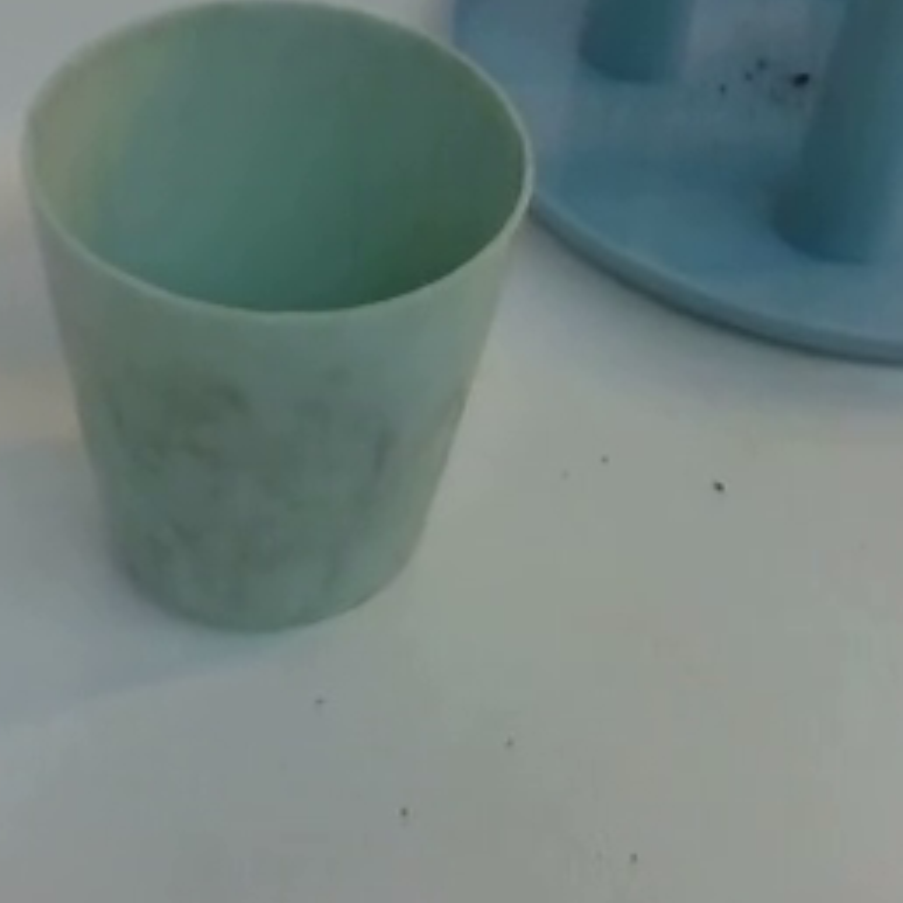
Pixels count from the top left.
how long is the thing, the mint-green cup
The actual length of the mint-green cup is close to 105 millimetres.
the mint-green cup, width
A gripper closing on the mint-green cup needs an opening of about 73 millimetres.
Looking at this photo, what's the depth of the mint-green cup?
The picture puts the mint-green cup at a depth of 378 millimetres.
